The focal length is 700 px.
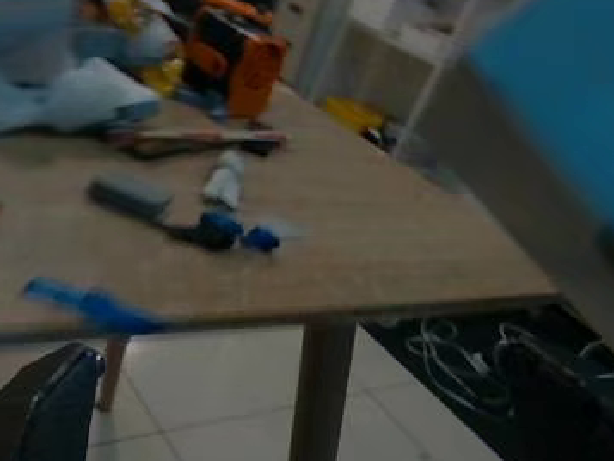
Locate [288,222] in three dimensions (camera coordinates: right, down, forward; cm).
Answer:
(-1.3, -0.5, 48.1)

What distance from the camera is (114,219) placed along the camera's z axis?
1.315 feet

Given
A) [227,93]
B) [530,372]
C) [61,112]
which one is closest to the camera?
[530,372]

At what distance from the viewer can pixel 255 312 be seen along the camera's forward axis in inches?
14.24

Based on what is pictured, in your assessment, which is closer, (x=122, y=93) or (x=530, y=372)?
(x=530, y=372)

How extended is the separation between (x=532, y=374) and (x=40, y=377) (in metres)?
0.076

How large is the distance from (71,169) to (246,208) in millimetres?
118

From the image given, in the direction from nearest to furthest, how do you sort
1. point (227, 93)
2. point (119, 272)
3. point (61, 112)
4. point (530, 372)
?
point (530, 372) → point (119, 272) → point (61, 112) → point (227, 93)

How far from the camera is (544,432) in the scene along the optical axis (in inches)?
3.70

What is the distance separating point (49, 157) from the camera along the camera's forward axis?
451 mm

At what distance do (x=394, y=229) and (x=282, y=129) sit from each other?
0.212 m

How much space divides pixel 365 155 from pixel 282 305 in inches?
14.90

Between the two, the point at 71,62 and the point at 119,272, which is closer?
the point at 119,272

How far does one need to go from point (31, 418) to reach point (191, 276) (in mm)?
286

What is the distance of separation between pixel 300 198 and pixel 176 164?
95 mm

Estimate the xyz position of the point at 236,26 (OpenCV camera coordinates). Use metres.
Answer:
(-0.068, -0.193, 0.680)

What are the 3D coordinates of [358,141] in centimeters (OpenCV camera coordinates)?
(5.4, -9.4, 76.6)

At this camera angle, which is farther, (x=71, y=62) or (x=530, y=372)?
(x=71, y=62)

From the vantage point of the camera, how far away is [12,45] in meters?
0.502

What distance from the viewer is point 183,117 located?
62.8cm

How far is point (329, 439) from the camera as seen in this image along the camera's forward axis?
618 millimetres

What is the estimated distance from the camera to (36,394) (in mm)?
108

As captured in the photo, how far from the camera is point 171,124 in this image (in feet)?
1.944
